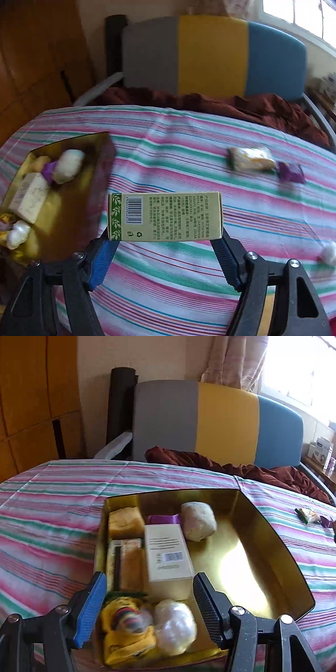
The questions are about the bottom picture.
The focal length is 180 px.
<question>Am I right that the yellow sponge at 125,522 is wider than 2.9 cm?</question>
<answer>Yep.</answer>
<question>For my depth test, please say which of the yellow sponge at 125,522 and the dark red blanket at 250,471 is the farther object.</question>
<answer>The dark red blanket is more distant.</answer>
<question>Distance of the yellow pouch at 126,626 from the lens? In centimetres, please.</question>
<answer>Depth: 14.1 cm.</answer>
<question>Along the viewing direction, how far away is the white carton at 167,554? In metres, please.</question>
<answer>It's about 0.205 m away.</answer>
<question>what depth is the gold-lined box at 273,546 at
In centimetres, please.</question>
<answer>It's about 23.6 cm away.</answer>
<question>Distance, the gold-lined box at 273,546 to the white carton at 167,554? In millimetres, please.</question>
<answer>Looks like 186 mm.</answer>
